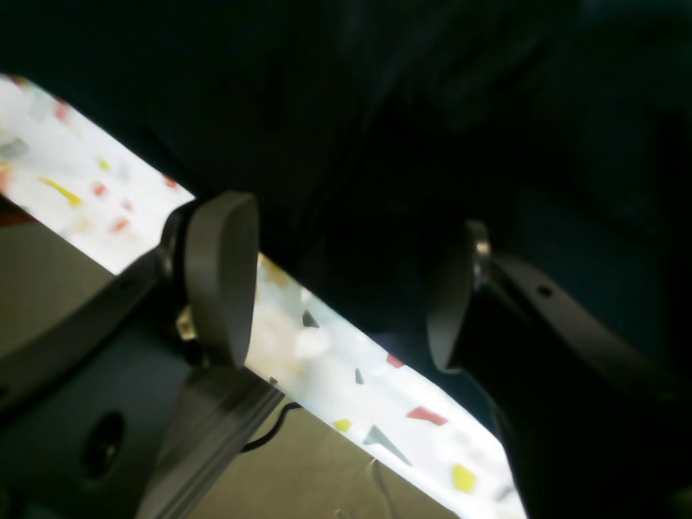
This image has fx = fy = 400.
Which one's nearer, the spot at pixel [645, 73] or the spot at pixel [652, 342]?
the spot at pixel [645, 73]
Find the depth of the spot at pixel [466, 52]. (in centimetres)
13.0 cm
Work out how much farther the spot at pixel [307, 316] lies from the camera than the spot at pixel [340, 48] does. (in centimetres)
4.5 cm
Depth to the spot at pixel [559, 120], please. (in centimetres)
13.0 cm
